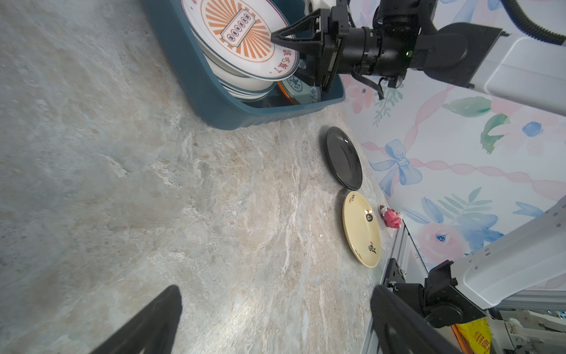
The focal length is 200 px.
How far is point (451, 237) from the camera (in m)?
0.603
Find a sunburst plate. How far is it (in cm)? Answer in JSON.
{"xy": [239, 30], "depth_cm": 27.4}
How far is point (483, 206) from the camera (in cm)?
53.6
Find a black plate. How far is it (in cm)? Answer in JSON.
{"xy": [342, 159], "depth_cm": 47.5}
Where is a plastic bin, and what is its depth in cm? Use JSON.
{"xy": [214, 101], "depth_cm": 20.6}
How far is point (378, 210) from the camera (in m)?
0.550
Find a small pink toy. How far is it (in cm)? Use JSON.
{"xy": [391, 216], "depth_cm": 53.3}
